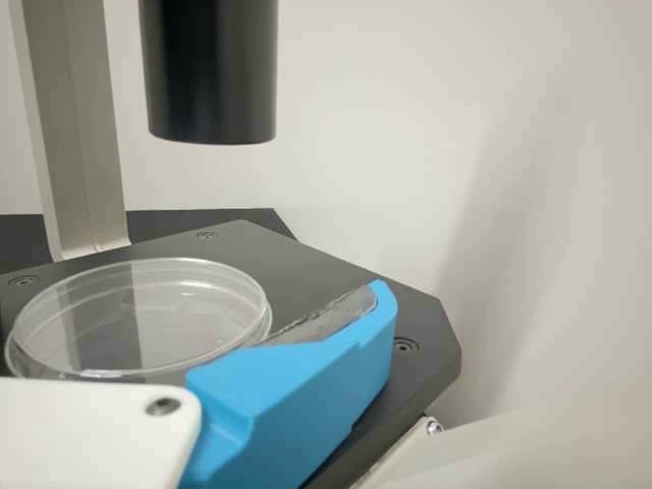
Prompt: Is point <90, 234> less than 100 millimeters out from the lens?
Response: No.

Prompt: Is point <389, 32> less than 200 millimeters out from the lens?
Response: No.

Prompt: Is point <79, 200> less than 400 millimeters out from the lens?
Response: Yes.

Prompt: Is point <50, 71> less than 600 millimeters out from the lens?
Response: Yes.

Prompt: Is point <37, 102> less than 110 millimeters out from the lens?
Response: No.

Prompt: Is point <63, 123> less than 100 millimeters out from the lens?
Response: No.

